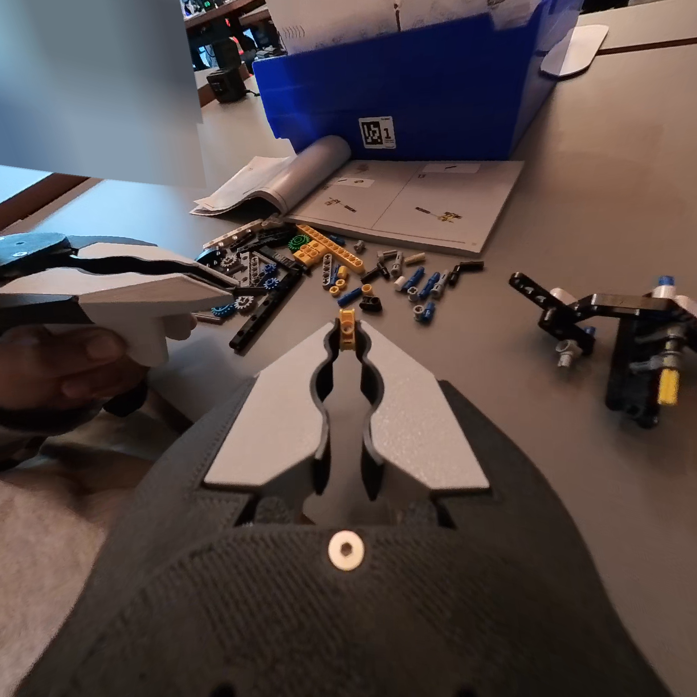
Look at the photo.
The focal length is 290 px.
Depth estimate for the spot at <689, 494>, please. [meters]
About 0.115 meters.
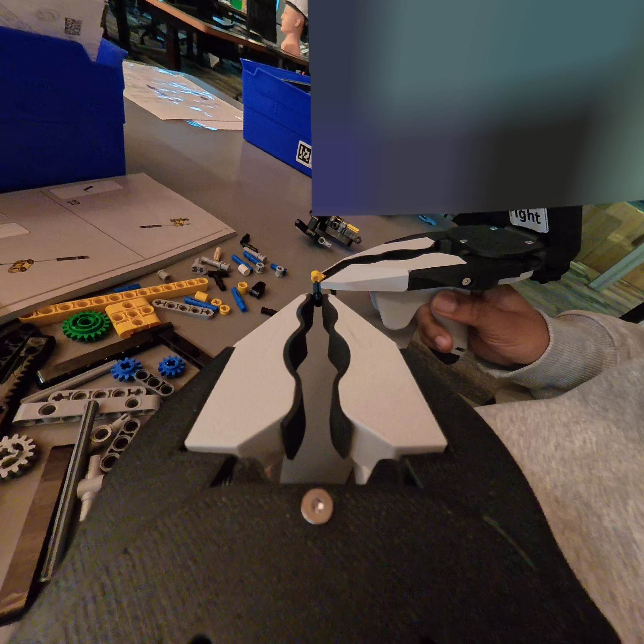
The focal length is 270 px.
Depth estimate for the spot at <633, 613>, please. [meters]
About 0.103 meters.
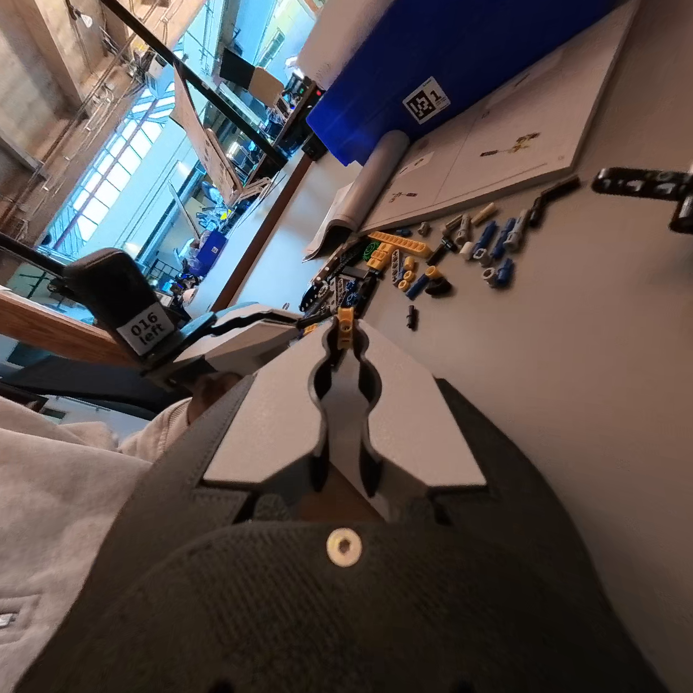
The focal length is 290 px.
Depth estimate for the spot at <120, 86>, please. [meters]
About 4.597 meters.
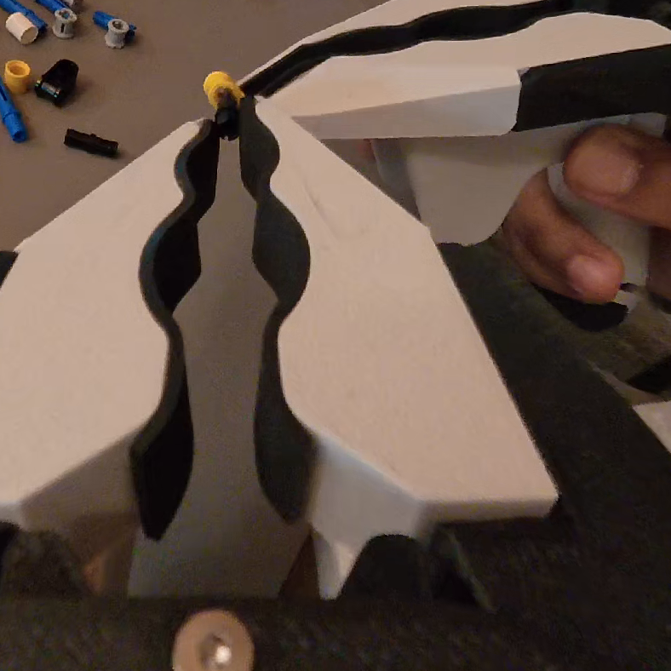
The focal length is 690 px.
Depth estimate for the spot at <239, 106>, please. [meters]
About 0.143 meters.
